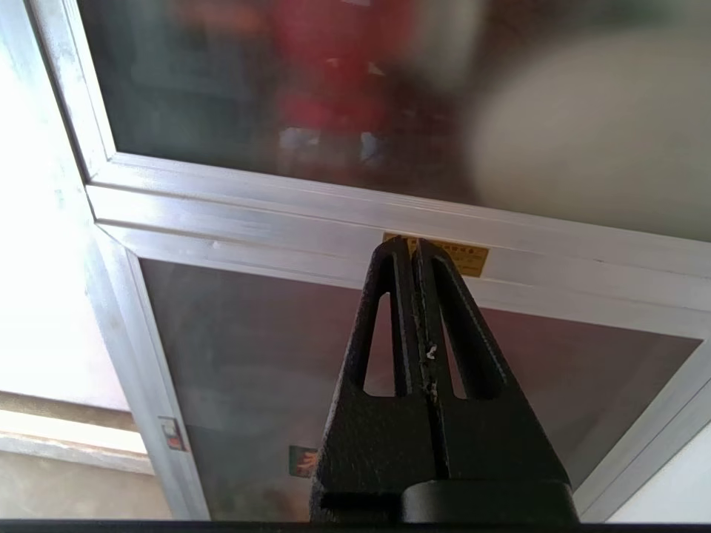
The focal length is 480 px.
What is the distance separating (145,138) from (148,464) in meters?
0.978

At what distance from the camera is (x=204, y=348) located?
0.541 meters

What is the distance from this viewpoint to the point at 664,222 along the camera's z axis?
0.379 metres

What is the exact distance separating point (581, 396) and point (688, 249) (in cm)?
20.3

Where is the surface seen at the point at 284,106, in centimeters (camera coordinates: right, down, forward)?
(-5.3, -12.1, 36.3)

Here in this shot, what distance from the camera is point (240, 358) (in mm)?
544

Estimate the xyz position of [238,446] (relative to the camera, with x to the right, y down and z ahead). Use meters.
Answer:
(-0.163, 0.251, 0.672)

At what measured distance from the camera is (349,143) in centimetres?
37.4

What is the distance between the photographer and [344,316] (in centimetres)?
47.8

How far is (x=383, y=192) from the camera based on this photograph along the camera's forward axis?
1.298 ft

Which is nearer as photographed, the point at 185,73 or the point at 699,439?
the point at 185,73

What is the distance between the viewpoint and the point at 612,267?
40.3 cm

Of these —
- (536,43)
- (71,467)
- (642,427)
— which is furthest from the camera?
(71,467)

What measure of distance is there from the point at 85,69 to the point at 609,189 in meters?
0.410

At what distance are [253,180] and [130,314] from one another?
0.227m

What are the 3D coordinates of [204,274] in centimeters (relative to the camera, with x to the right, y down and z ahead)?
(-14.6, 0.8, 46.9)

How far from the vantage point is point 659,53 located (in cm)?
30.5

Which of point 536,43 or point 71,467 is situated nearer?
point 536,43

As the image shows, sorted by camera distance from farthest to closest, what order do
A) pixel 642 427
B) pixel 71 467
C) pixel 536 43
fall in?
pixel 71 467 → pixel 642 427 → pixel 536 43

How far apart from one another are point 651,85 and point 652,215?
0.108 m

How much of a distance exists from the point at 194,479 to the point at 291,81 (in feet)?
2.128

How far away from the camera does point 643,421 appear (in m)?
0.523
